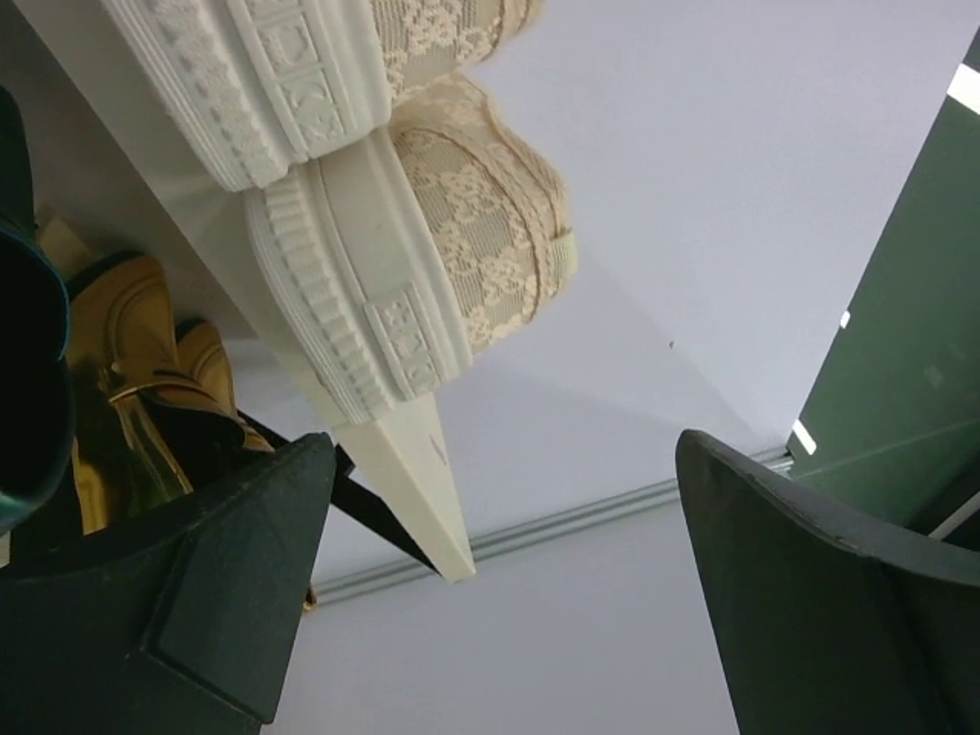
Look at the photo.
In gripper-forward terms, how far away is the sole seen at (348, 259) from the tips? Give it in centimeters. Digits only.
3.6

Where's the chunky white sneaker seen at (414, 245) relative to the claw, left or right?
left

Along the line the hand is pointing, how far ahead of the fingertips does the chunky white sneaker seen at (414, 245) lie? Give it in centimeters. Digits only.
4.2

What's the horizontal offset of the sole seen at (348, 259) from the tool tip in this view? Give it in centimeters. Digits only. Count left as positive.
+3.9

